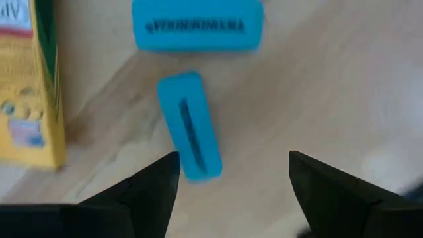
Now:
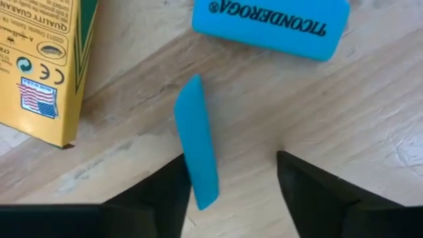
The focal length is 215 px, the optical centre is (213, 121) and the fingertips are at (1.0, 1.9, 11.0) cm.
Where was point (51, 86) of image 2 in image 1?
[33, 121]
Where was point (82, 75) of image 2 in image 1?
[58, 105]
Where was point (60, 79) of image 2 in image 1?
[40, 114]
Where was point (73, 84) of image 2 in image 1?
[52, 115]
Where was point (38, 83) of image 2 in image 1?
[23, 122]
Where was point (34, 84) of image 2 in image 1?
[19, 123]
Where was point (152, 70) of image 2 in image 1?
[118, 87]
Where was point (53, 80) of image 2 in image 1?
[35, 116]
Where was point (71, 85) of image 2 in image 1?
[51, 116]
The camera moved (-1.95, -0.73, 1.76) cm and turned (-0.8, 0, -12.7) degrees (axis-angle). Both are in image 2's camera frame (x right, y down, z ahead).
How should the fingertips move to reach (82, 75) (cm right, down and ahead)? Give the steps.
In image 1: (58, 105)
Lens distortion: small
Corrected for the turn = (58, 105) rotated by (0.8, 0, 12.7) degrees = (65, 68)
Disparity in x = 65 - 82 = -17 px
Pixels from centre = 65 - 213 = -148 px
Depth = (focal length * move right - pixels from centre * move ahead) / disparity = (215 * (-1.95) - (-148) * 1.76) / (-17) = (-419.25 - (-260.48)) / (-17) = -158.77 / (-17) = 9.3 cm
Right of the camera = (x - centre x) * depth / focal length = (82 - 213) * 9.3 / 215 = -5.7 cm
Down from the camera = (y - centre y) * depth / focal length = (75 - 121) * 9.3 / 215 = -2.0 cm
Offset = (right, down, depth) - fingertips = (-5.7, -2.0, 9.3) - (1.0, 1.9, 11.0) = (-6.7, -3.9, -1.7) cm
Would the fingertips close on that exact spot? no
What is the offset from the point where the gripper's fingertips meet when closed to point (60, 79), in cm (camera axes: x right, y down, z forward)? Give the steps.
In image 1: (40, 114)
Lens distortion: small
Corrected for the turn = (40, 114) rotated by (0.8, 0, 12.7) degrees = (46, 73)
Disparity in x = 46 - 60 = -14 px
Pixels from centre = 46 - 213 = -167 px
Depth = (focal length * move right - pixels from centre * move ahead) / disparity = (215 * (-1.95) - (-167) * 1.76) / (-14) = (-419.25 - (-293.92)) / (-14) = -125.33 / (-14) = 9.0 cm
Right of the camera = (x - centre x) * depth / focal length = (60 - 213) * 9.0 / 215 = -6.4 cm
Down from the camera = (y - centre y) * depth / focal length = (79 - 121) * 9.0 / 215 = -1.8 cm
Offset = (right, down, depth) - fingertips = (-6.4, -1.8, 9.0) - (1.0, 1.9, 11.0) = (-7.4, -3.7, -2.0) cm
Would the fingertips close on that exact spot? no
